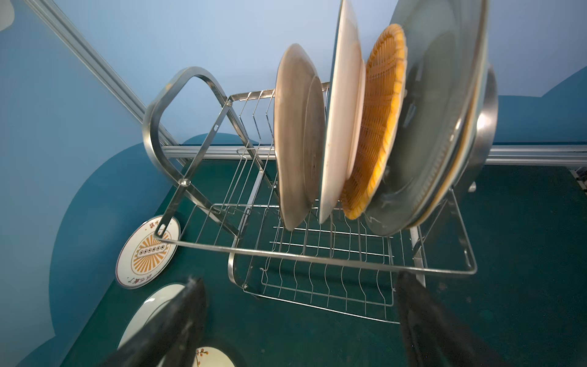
Relative to the gripper, the dish rack at [288, 268] is on the left.
In the pointing direction, the distance still to close between the jaws and the dish rack at [288, 268] is 28 centimeters.
